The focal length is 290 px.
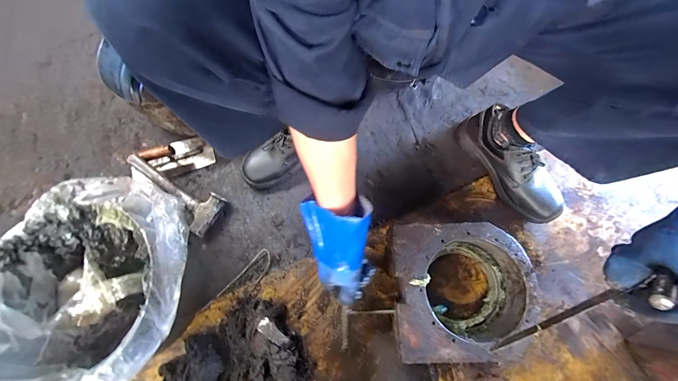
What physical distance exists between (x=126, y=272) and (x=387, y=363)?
531 mm

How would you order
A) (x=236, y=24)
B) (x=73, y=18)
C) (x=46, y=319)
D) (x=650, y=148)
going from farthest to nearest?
1. (x=73, y=18)
2. (x=46, y=319)
3. (x=650, y=148)
4. (x=236, y=24)

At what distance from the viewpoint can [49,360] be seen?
48.2 cm

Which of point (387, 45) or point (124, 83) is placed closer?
point (387, 45)

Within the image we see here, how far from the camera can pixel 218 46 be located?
0.249 meters

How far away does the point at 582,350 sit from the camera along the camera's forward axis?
1.915ft

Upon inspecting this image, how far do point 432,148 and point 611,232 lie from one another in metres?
0.420

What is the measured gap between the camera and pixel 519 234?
636 mm

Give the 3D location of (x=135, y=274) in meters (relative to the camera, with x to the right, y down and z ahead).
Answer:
(-0.390, 0.161, 0.561)

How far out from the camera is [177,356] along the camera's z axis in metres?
0.589

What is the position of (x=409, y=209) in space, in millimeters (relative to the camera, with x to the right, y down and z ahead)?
(158, 42, 655)

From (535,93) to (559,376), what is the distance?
625 millimetres

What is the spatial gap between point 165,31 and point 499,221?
67.2cm

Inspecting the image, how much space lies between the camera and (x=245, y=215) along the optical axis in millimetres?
662

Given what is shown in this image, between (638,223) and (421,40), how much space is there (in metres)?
0.719

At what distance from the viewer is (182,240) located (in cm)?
51.4

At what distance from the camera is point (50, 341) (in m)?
0.486

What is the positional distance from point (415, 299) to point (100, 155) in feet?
2.679

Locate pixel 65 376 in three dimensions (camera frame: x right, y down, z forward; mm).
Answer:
(-421, 286, 452)

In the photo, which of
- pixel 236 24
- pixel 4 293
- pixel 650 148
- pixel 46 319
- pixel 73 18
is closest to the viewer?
pixel 236 24

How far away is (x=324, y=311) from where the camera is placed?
596 mm

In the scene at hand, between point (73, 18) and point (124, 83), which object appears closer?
point (124, 83)

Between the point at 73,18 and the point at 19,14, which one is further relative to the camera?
the point at 73,18
